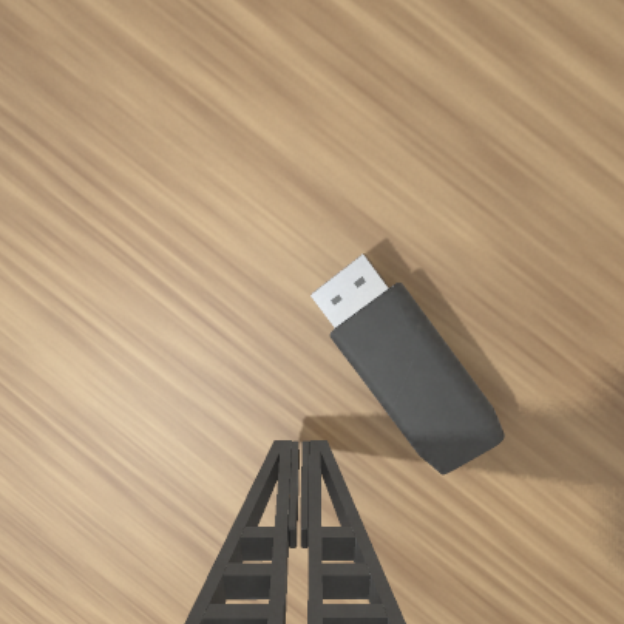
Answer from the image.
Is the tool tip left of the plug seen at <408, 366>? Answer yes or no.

Yes.

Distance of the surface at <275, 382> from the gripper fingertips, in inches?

~0.7 in.

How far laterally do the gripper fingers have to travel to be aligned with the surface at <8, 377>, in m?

0.079 m to the left.

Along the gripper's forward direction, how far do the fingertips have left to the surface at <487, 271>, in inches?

~0.4 in.

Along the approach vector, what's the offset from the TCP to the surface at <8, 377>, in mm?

~28 mm.

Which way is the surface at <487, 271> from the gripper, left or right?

Right.

